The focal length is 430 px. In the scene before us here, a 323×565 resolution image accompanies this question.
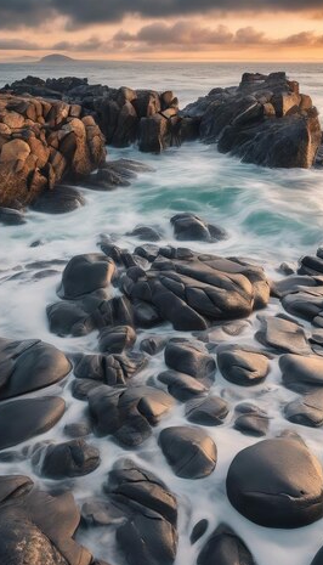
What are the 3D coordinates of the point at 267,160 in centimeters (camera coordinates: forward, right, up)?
(1634, 397, 455)

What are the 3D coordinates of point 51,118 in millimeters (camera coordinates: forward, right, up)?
(14135, -3630, 5402)

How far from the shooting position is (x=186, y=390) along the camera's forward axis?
451cm

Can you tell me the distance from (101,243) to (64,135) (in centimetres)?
582

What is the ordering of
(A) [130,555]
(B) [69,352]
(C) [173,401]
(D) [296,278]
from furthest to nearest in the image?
(D) [296,278]
(B) [69,352]
(C) [173,401]
(A) [130,555]

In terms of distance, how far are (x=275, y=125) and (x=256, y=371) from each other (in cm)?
1515

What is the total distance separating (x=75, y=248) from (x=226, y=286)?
13.2 feet

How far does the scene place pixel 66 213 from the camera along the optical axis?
11.4m

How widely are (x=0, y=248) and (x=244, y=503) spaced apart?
293 inches

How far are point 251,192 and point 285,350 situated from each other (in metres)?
8.56

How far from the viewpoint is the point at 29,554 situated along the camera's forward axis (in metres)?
2.40

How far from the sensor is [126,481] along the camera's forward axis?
339 centimetres

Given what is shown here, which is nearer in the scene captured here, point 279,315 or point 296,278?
point 279,315

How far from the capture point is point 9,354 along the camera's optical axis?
4990 mm

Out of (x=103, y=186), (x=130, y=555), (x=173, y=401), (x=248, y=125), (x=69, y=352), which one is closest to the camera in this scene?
(x=130, y=555)

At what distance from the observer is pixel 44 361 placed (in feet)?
15.7

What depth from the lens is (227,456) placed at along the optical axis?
3.67 meters

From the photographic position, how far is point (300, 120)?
644 inches

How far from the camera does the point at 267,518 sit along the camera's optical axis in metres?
3.04

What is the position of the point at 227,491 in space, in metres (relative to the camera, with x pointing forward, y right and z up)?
(3.33, 0.51, -1.63)

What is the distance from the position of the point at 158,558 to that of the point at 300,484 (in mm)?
1147

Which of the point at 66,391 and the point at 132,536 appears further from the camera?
the point at 66,391

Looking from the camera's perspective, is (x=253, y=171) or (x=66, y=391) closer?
(x=66, y=391)
